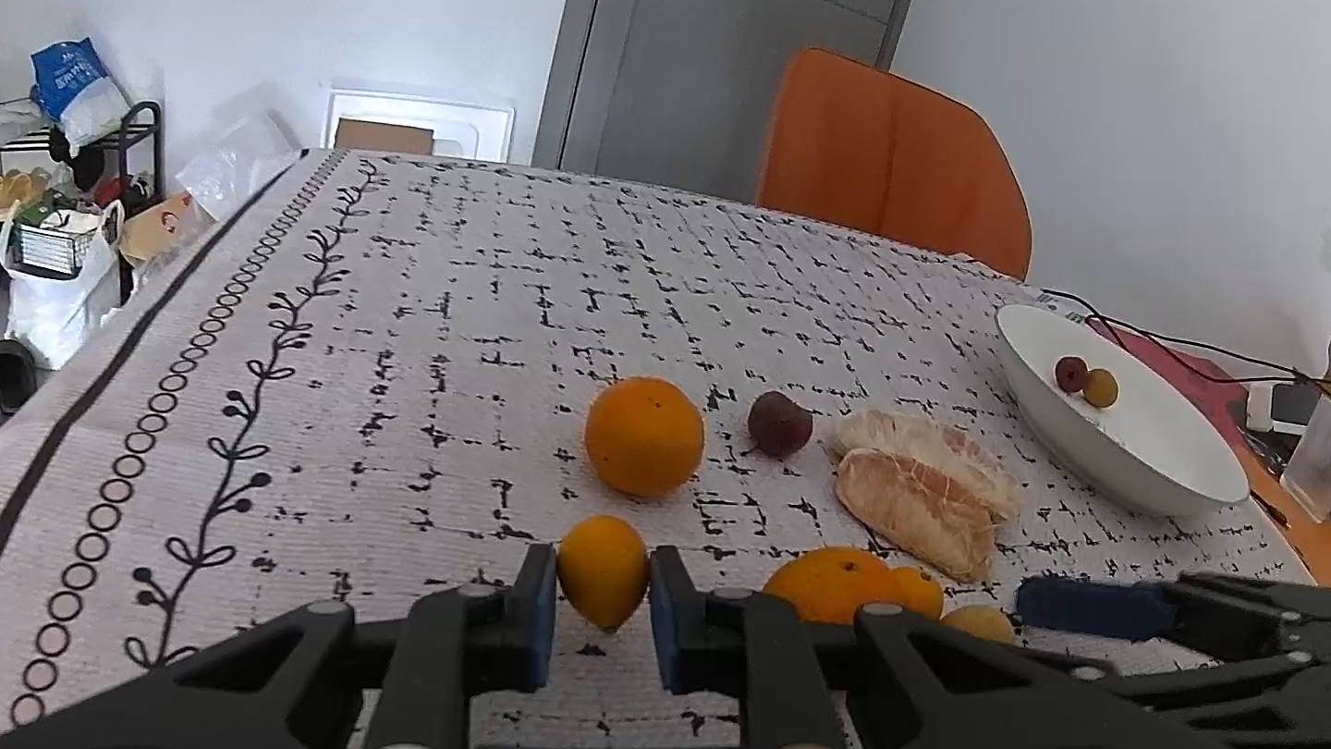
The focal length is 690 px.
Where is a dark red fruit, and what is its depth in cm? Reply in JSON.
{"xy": [1073, 372], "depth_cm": 37.7}
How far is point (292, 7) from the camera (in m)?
1.335
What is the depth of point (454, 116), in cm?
154.9
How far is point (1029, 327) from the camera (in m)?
0.393
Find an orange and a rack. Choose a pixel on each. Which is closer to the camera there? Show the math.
Orange: pixel (641, 435), depth ~ 21.0 cm
Rack: pixel (133, 129), depth ~ 132.9 cm
Compare the depths: 21.0 < 132.9
Answer: orange
